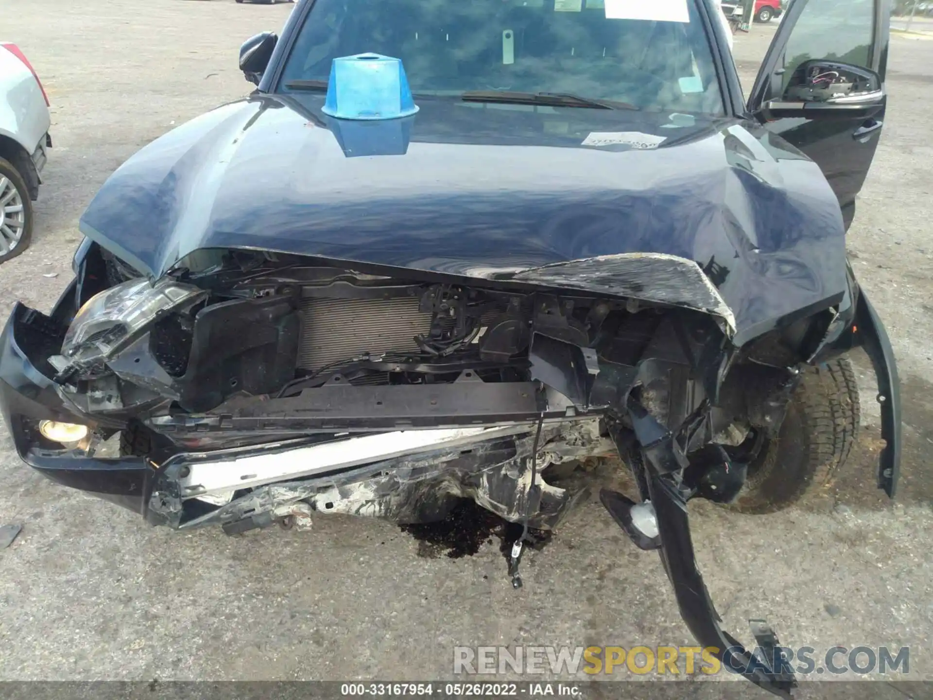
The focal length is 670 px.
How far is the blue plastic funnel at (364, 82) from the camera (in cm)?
242.2
